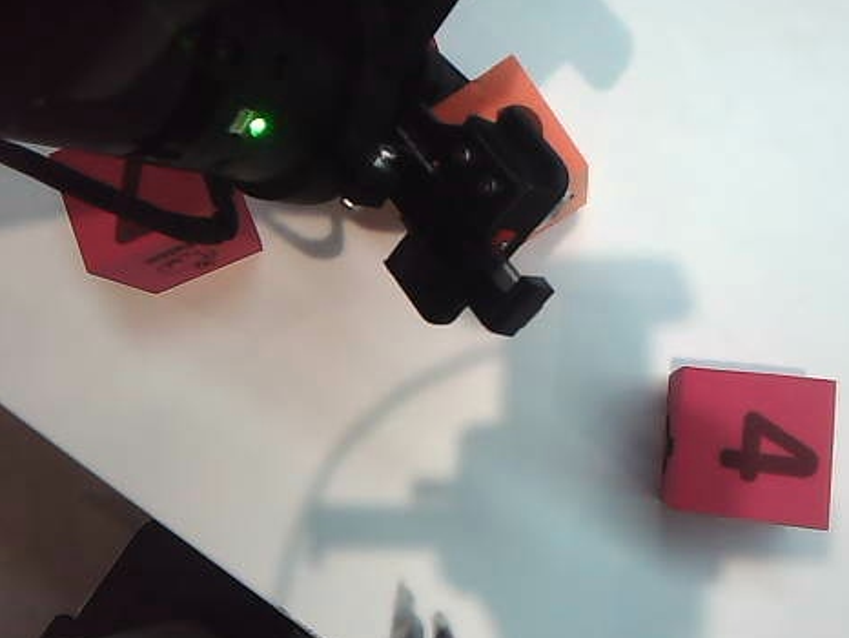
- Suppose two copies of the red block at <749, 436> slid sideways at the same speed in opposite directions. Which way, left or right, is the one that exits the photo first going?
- right
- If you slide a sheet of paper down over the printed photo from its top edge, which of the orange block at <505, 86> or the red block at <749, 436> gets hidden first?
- the orange block
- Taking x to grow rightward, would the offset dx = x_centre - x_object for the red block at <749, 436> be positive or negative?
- negative
